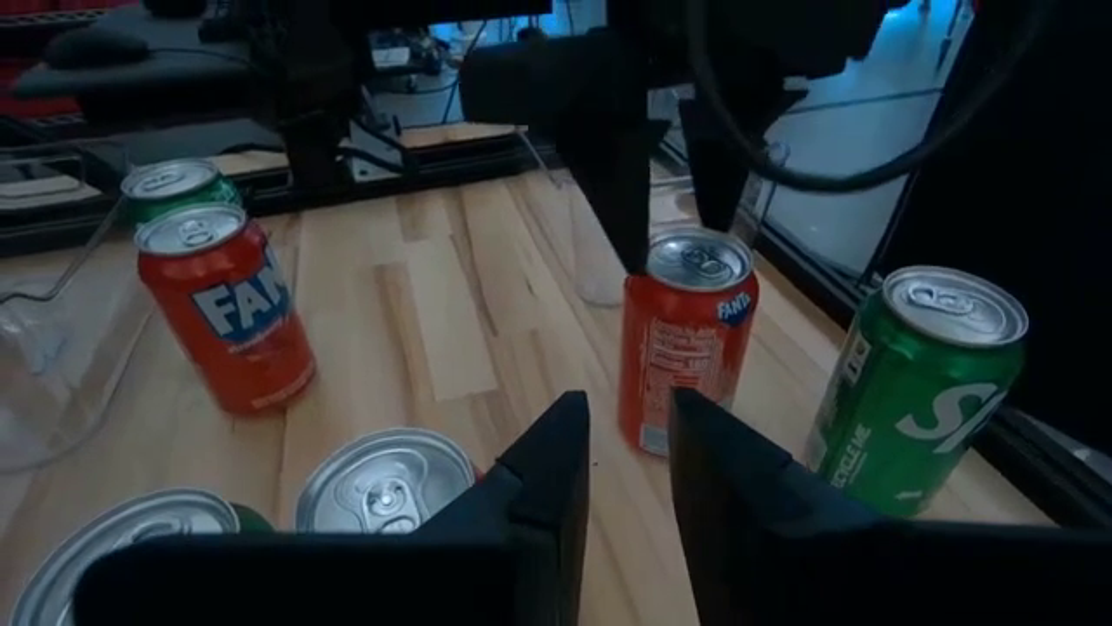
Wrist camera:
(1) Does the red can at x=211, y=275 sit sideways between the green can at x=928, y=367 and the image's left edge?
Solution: Yes
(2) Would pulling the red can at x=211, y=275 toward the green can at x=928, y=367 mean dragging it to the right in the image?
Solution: Yes
